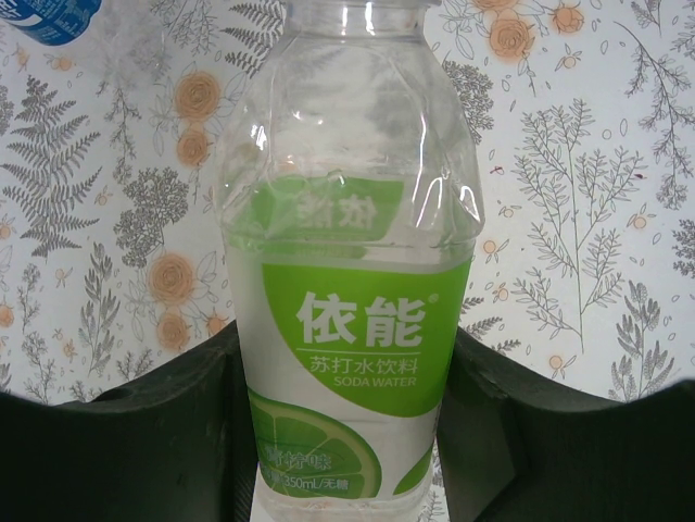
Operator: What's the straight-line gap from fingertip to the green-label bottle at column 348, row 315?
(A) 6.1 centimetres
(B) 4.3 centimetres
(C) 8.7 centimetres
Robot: A
